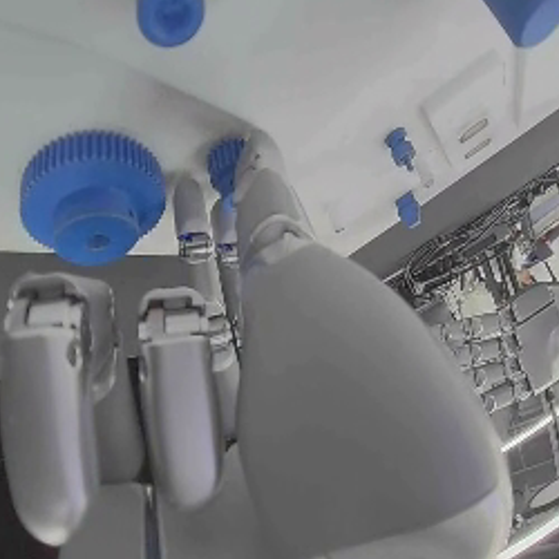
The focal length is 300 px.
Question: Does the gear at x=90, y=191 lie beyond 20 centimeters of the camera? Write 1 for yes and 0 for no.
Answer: 0

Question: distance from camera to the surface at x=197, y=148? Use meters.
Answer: 0.119 meters or so.

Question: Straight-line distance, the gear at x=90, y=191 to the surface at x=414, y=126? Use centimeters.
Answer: It comes to 16.9 centimeters.

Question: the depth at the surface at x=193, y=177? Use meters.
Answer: 0.134 meters or so.

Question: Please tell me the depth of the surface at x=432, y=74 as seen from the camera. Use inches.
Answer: Approximately 4.8 inches.

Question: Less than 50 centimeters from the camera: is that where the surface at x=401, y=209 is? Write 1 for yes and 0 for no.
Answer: 1

